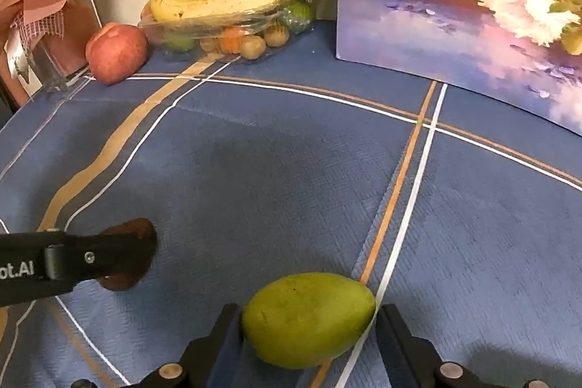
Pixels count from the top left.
From which side should air be blown at the red apple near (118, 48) to move it away from the photo's middle, right or left?
Answer: Right.
Filling the blank in 'the red apple is to the ___ of the flower painting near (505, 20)', which word makes it false, left or right?
Answer: Right.
Packing a shelf left to right in the order shown in the photo, does the flower painting go in before or after the green mango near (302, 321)?
Answer: After.
In a camera coordinate system whose z axis points into the scene, would the green mango sit at a higher z than the red apple?
Answer: No.
